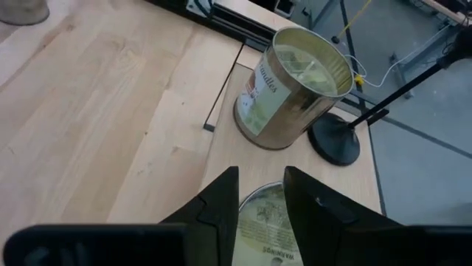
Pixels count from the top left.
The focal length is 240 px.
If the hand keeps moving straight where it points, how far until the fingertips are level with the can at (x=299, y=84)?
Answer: Approx. 3 in.
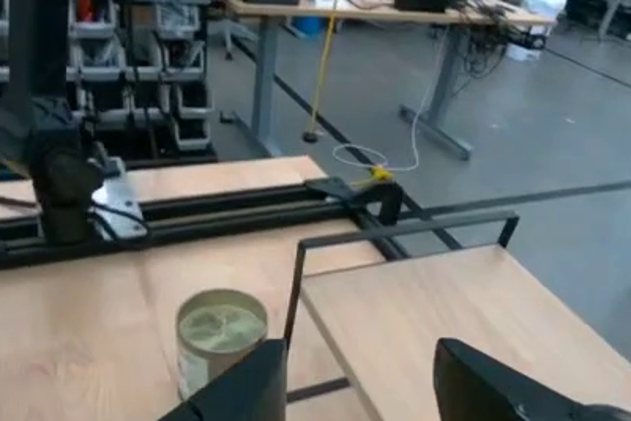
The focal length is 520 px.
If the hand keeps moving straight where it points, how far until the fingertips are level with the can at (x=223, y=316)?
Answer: Approx. 12 in.
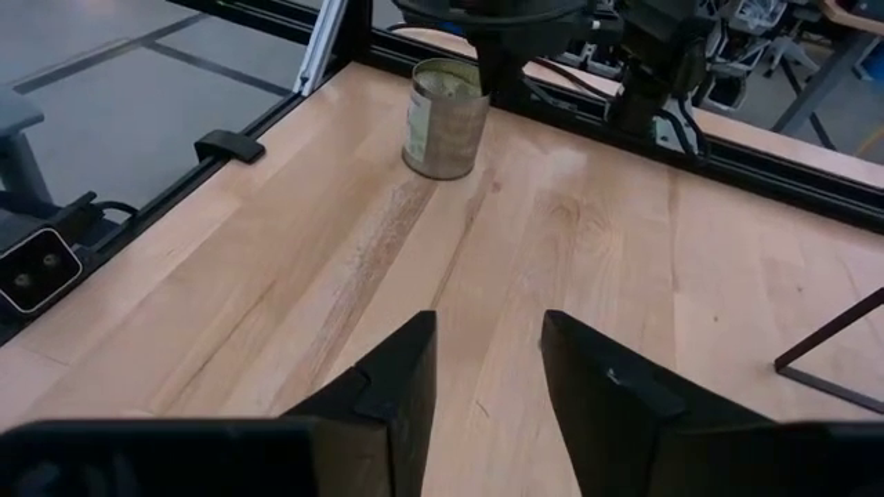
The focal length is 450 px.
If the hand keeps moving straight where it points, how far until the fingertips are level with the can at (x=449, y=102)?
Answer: Approx. 13 in.
